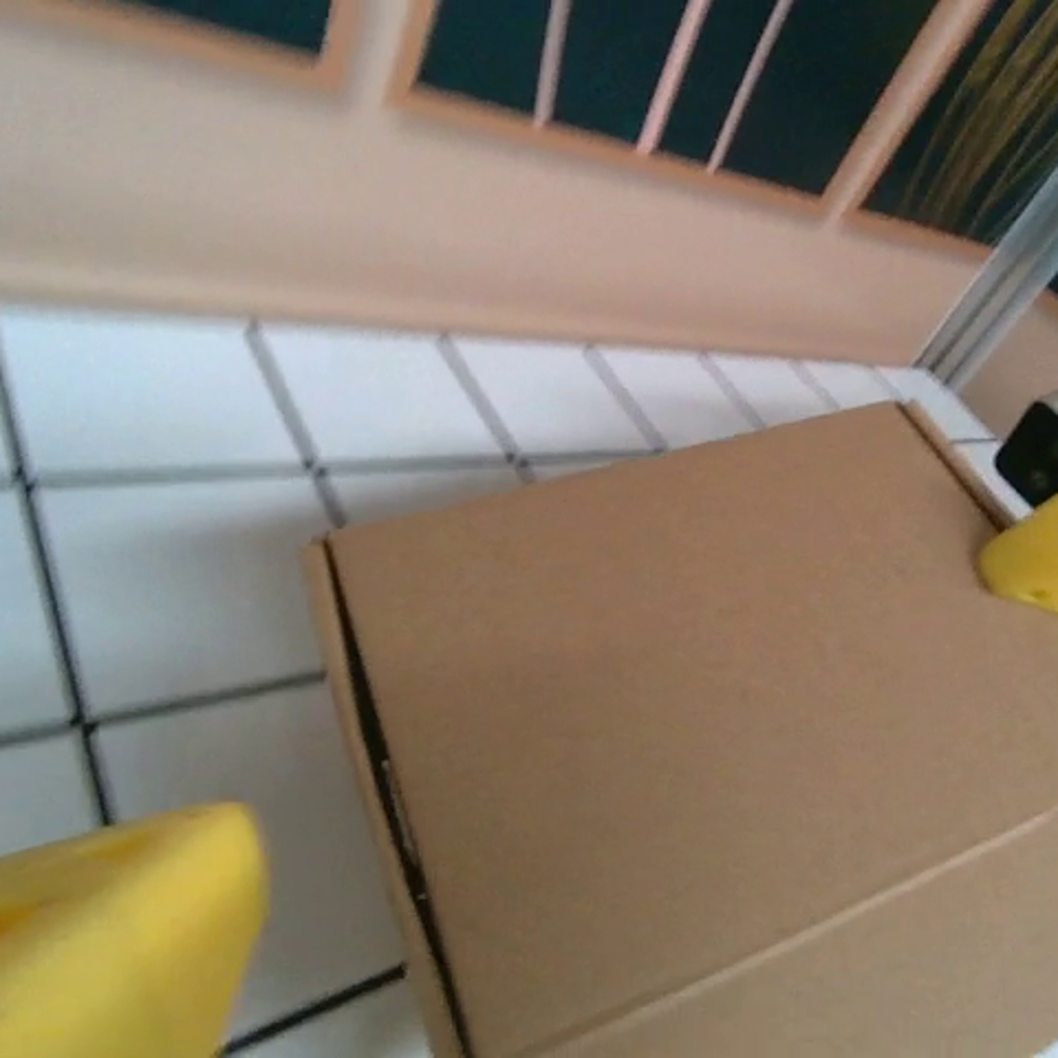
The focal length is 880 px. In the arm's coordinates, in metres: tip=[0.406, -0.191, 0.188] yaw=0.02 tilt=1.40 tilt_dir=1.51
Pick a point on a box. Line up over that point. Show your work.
Box: pixel (730, 706)
Spot straight below the gripper: below the image
Error right in the image ≈ 0.052 m
Error up in the image ≈ 0.097 m
Image right, in the arm's axes = (cos(yaw), sin(yaw)) = (cos(0.02), sin(0.02)) = (1.000, 0.020)
Image up, in the arm's axes = (-sin(yaw), cos(yaw)) = (-0.020, 1.000)
Move = error right × image right + error up × image up = 0.052 × (1.000, 0.020) + 0.097 × (-0.020, 1.000) = (0.050, 0.098) m
New position = tip + move = (0.406, -0.191) + (0.050, 0.098) = (0.456, -0.093) m
Distance to move = √(0.050² + 0.098²) = 0.110 m
Lined up to begin with (within 0.02 m)? 0.110 ≥ 0.02, so no
